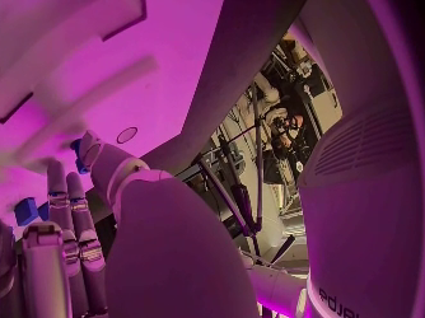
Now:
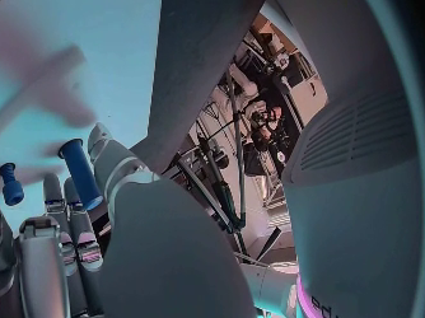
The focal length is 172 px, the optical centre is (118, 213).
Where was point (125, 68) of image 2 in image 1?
[179, 73]
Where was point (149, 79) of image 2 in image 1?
[193, 84]
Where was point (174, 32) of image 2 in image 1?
[218, 48]
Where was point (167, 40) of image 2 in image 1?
[212, 54]
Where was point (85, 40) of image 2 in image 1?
[159, 49]
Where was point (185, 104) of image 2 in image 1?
[215, 108]
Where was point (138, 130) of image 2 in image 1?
[175, 126]
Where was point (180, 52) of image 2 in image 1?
[219, 64]
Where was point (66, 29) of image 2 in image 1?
[149, 39]
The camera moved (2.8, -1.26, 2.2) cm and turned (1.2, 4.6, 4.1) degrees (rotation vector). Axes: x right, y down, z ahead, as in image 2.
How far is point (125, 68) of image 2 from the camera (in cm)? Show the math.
Match in image 1: (179, 73)
Lens distortion: too large to triangulate
Depth by eye ≈ 9.8 cm
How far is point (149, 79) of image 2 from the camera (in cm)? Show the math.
Match in image 1: (193, 84)
Lens distortion: too large to triangulate
Depth by eye ≈ 12.2 cm
